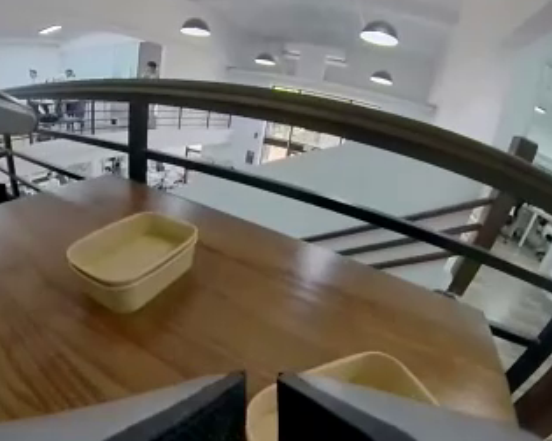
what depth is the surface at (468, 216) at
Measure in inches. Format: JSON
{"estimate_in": 73.2}
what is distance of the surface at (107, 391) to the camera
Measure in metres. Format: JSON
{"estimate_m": 0.187}
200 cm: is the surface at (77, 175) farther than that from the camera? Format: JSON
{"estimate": false}
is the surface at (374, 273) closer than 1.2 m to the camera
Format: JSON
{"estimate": true}
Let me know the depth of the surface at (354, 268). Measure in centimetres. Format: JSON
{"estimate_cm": 49.3}
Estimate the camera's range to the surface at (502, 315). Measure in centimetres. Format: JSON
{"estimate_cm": 200.3}
